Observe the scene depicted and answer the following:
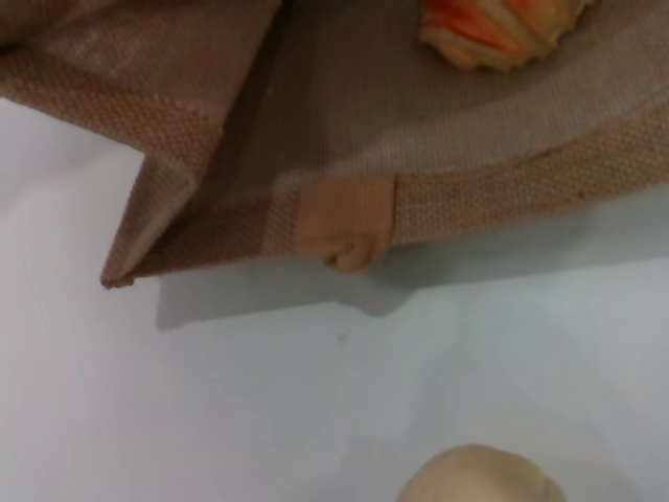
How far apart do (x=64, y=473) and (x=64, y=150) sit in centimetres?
18.0

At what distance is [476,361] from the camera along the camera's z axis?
0.772ft

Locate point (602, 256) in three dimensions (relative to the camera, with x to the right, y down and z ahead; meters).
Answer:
(0.097, 0.002, 0.237)

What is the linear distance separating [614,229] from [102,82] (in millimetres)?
192

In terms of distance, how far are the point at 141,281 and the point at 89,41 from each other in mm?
116

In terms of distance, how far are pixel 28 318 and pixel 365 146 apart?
184mm

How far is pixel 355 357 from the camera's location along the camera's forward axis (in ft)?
0.824

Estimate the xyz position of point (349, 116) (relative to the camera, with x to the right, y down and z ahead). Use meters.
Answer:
(0.004, -0.062, 0.289)

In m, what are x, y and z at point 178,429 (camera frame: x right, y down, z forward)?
(-0.067, 0.073, 0.261)

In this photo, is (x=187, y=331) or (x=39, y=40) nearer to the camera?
(x=39, y=40)

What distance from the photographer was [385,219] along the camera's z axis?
0.242m

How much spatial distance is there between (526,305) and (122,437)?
17.3 cm

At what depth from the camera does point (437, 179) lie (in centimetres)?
25.1

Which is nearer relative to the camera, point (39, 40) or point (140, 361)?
point (39, 40)

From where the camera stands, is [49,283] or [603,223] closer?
[603,223]

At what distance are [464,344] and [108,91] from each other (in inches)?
6.14

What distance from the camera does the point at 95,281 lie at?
1.013 feet

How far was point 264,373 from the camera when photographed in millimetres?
260

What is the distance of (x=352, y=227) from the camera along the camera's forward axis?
24.4 cm

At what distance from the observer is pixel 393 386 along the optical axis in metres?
0.241

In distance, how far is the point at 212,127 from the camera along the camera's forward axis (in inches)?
8.72
